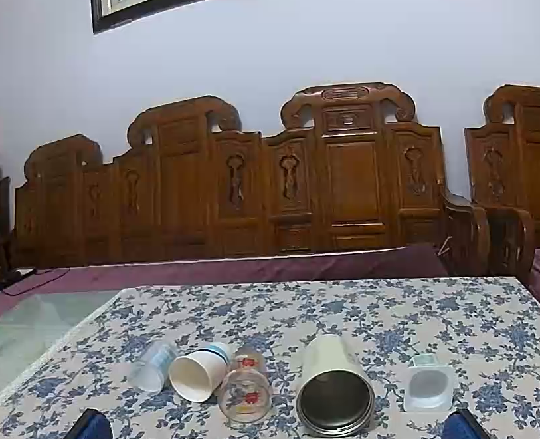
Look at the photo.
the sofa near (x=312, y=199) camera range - 1.59 meters
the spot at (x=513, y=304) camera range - 0.70 meters
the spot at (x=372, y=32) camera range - 1.51 meters
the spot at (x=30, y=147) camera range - 1.96 meters
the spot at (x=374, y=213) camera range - 1.53 meters
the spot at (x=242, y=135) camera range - 1.67 meters
